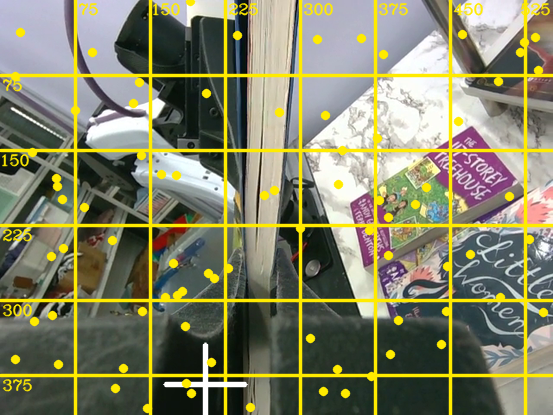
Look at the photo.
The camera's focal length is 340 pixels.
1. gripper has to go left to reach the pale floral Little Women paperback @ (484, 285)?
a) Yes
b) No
b)
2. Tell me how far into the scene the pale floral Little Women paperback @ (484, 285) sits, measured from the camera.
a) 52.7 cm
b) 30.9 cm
b)
